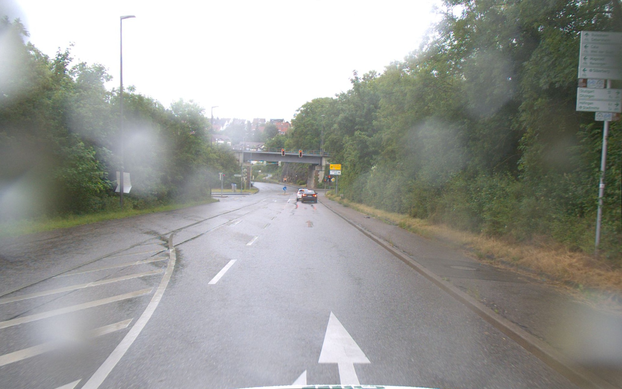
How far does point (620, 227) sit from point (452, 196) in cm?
1007

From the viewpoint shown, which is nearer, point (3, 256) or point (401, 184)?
point (3, 256)

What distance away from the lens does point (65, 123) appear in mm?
24743

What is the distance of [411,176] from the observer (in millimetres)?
28536

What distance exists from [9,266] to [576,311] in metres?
9.51

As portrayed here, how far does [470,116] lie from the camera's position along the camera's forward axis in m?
19.5

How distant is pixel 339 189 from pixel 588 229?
6639cm

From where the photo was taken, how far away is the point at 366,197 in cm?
4593

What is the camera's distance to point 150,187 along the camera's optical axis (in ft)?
109

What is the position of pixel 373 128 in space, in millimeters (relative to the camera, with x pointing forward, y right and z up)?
(46449, 5099, 5332)

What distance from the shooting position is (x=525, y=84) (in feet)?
42.3

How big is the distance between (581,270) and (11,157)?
741 inches

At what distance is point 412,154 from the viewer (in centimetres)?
3294

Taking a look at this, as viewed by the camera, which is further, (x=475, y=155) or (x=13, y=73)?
(x=13, y=73)

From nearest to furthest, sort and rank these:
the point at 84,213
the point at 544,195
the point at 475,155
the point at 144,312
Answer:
the point at 144,312, the point at 544,195, the point at 475,155, the point at 84,213

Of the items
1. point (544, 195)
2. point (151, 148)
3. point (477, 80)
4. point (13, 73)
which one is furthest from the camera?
point (151, 148)

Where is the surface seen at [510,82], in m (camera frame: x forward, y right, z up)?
(15.41, 5.73, 3.07)

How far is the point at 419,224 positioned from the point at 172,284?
48.9ft

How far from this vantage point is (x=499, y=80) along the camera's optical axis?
14011 mm

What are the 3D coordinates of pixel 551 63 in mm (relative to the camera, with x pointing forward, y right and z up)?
(12214, 5508, 2839)

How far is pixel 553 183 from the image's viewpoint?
1182 centimetres

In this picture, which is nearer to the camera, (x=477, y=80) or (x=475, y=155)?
(x=477, y=80)

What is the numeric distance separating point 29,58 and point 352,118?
3155 centimetres
